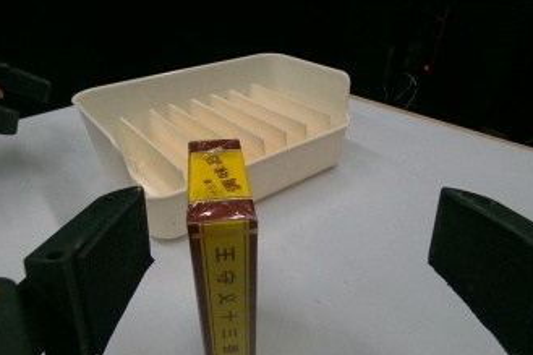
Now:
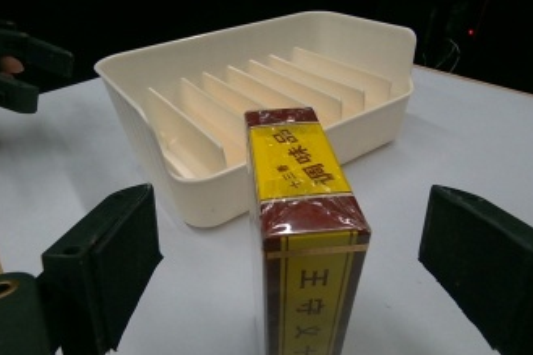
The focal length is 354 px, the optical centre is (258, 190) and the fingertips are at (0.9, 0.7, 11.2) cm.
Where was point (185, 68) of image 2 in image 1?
[154, 101]
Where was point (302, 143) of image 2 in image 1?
[224, 164]
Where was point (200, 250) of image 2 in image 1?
[162, 259]
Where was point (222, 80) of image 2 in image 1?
[186, 112]
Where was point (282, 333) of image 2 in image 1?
[209, 299]
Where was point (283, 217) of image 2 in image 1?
[201, 211]
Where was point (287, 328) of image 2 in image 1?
[212, 295]
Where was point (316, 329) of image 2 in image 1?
[233, 296]
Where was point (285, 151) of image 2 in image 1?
[212, 170]
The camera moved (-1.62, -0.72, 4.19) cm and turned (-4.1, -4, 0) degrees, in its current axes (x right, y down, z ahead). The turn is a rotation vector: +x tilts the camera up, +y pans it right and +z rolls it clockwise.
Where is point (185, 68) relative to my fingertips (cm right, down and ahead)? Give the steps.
Match in image 1: (154, 101)
Lens distortion: small
With the camera's turn undone = (154, 101) rotated by (4.1, 4, 0) degrees = (179, 75)
Disparity in y = 75 - 68 = 7 px, too small to triangulate
Depth: about 30.9 cm
Right of the camera = (x - centre x) * depth / focal length = (185 - 258) * 30.9 / 354 = -6.4 cm
Down from the camera = (y - centre y) * depth / focal length = (68 - 190) * 30.9 / 354 = -10.6 cm
From the fingertips = (right, down, depth) - fingertips = (-6.4, -10.6, 30.9) - (0.9, 0.7, 11.2) = (-7.3, -11.3, 19.7) cm
Is that point where the fingertips would close? no
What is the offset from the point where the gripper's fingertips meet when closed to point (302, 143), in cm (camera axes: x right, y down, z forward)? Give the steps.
Match in image 1: (224, 164)
Lens distortion: small
With the camera's turn undone = (224, 164) rotated by (4.1, 4, 0) degrees = (249, 139)
Disparity in x = 249 - 302 = -53 px
Pixels from centre = 249 - 258 = -9 px
Depth = (focal length * move right - pixels from centre * move ahead) / disparity = (354 * (-1.62) - (-9) * 4.19) / (-53) = (-573.48 - (-37.71)) / (-53) = -535.77 / (-53) = 10.1 cm
Right of the camera = (x - centre x) * depth / focal length = (302 - 258) * 10.1 / 354 = 1.3 cm
Down from the camera = (y - centre y) * depth / focal length = (143 - 190) * 10.1 / 354 = -1.3 cm
From the fingertips = (right, down, depth) - fingertips = (1.3, -1.3, 10.1) - (0.9, 0.7, 11.2) = (0.4, -2.0, -1.1) cm
Is that point where the fingertips would close? no
